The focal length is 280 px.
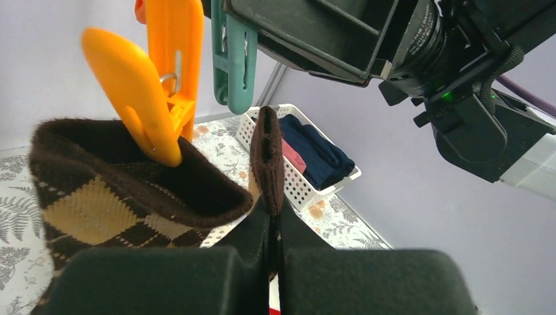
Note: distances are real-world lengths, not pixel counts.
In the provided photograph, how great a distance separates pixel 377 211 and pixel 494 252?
0.274 m

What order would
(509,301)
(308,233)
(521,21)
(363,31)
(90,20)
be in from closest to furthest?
(308,233)
(363,31)
(521,21)
(90,20)
(509,301)

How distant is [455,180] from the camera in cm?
66.2

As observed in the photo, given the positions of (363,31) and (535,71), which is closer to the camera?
(363,31)

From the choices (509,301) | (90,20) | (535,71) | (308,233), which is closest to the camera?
(308,233)

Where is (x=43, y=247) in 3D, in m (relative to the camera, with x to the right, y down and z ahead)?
(-0.326, 0.120, 0.385)

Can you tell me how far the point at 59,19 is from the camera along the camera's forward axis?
394mm

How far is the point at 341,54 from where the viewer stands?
14.7cm

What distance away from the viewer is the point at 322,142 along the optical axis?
0.777 metres

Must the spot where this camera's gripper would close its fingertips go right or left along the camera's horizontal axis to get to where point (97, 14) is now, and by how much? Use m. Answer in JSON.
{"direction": "left", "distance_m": 0.273}

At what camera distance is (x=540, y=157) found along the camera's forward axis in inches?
8.43

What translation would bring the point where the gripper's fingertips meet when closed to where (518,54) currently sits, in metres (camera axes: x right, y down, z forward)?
(0.165, -0.091, 0.041)

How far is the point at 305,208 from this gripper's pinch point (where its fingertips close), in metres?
0.532

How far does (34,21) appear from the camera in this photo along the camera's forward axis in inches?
14.85

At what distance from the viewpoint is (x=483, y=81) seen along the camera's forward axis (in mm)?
202

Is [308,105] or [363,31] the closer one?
[363,31]

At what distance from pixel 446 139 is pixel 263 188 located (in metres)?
0.180

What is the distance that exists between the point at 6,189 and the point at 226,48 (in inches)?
19.14

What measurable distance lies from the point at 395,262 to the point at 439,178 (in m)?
0.749

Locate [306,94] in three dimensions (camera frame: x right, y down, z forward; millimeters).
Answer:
(81, -199, 847)

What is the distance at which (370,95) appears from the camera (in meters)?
0.733

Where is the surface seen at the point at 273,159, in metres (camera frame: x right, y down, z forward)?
(-0.003, -0.001, 0.114)

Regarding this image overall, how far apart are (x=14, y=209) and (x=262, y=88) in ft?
2.160

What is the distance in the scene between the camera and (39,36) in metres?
0.391

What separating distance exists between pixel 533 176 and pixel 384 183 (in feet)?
1.816

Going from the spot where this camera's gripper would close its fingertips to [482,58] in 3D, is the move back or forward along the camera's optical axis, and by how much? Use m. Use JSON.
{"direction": "forward", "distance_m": 0.057}

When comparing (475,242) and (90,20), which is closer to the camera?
(90,20)
